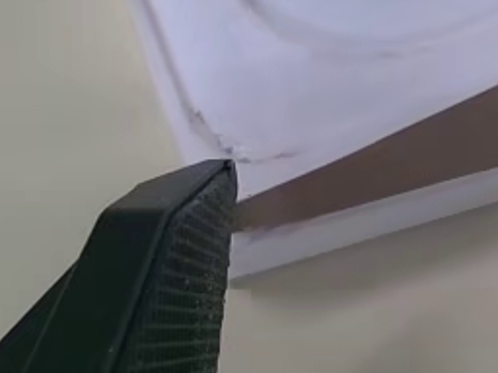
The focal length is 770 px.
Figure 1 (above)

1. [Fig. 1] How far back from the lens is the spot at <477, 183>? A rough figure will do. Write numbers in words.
six inches
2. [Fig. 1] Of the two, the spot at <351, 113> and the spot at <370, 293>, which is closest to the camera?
the spot at <351, 113>
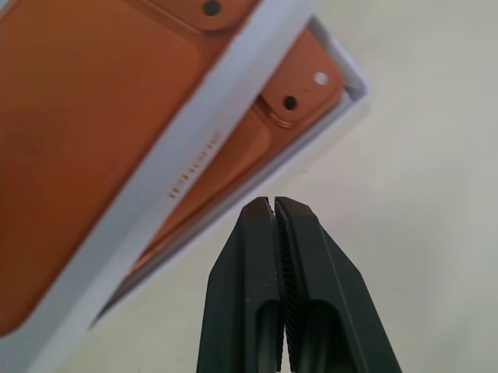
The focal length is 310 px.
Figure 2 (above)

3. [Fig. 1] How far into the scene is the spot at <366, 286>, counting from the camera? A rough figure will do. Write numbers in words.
six inches
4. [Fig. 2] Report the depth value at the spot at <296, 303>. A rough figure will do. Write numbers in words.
two inches
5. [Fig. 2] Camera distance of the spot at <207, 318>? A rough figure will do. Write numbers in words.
two inches
